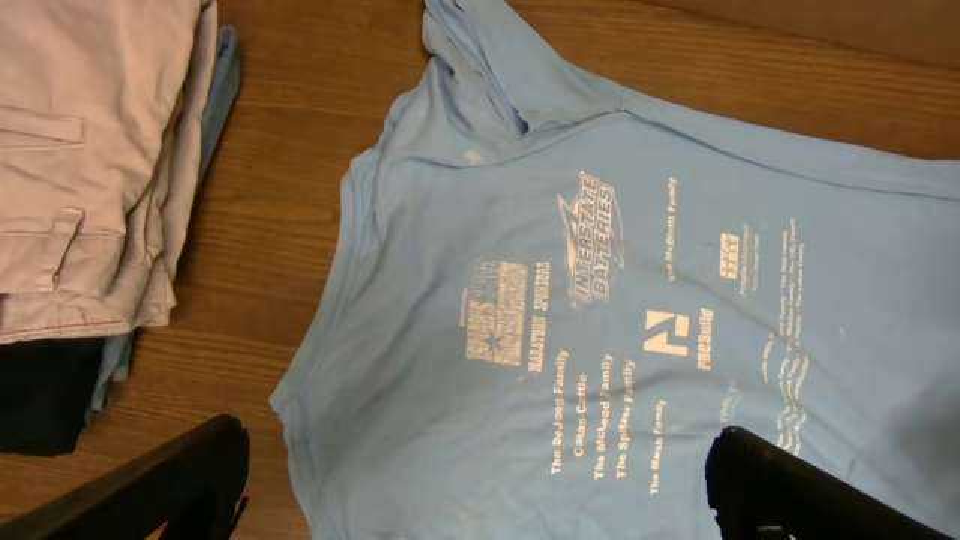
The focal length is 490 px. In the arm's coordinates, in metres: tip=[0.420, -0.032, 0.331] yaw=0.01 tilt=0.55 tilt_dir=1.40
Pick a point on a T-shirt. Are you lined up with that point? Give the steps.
T-shirt: at (602, 300)
Where the gripper would land: (438, 343)
Offset right in the image ≈ 0.149 m
Offset up in the image ≈ 0.039 m
Image right, in the arm's axes = (cos(yaw), sin(yaw)) = (cos(0.01), sin(0.01)) = (1.000, 0.010)
Image up, in the arm's axes = (-sin(yaw), cos(yaw)) = (-0.010, 1.000)
Move = offset right · image right + offset up · image up = 0.149 · (1.000, 0.010) + 0.039 · (-0.010, 1.000) = (0.149, 0.040) m
Goal = tip + move = (0.420, -0.032) + (0.149, 0.040) = (0.569, 0.008) m
Distance to move = √(0.149² + 0.040²) = 0.154 m
Lined up (within 0.02 m)? 0.154 ≥ 0.02, so no
